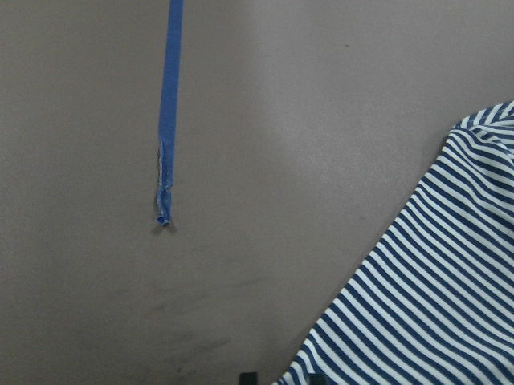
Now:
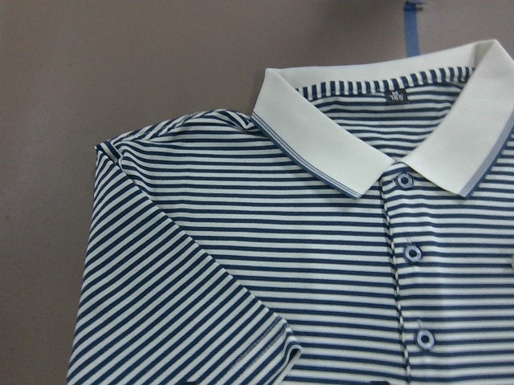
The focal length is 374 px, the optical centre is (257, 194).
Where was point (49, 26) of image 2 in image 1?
[291, 14]
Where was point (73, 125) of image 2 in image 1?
[377, 117]
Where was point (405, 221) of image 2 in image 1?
out of view
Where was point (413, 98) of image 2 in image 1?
out of view
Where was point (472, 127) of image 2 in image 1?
out of view
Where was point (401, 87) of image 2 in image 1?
out of view
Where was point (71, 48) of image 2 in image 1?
[330, 38]
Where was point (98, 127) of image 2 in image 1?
[408, 120]
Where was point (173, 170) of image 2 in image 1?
out of view
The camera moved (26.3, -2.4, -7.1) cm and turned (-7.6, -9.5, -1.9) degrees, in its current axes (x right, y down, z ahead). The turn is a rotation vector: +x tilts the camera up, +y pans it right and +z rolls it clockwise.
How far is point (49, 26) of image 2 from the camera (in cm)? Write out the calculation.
Match in image 1: (291, 14)
Lens distortion: small
Corrected for the turn = (291, 14) rotated by (7.6, 9.5, 1.9) degrees = (368, -57)
Shift in x = 368 - 49 = 319 px
Pixels from centre = 368 - 257 = 111 px
Depth = (focal length * move right - pixels from centre * move ahead) / shift = (374 * 26.3 - 111 * (-7.1)) / 319 = (9836.2 - (-788.1)) / 319 = 10624.3 / 319 = 33.3 cm
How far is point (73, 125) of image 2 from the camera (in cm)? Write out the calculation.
Match in image 1: (377, 117)
Lens distortion: small
Corrected for the turn = (377, 117) rotated by (7.6, 9.5, 1.9) degrees = (460, 61)
Shift in x = 460 - 73 = 387 px
Pixels from centre = 460 - 257 = 203 px
Depth = (focal length * move right - pixels from centre * move ahead) / shift = (374 * 26.3 - 203 * (-7.1)) / 387 = (9836.2 - (-1441.3)) / 387 = 11277.5 / 387 = 29.1 cm
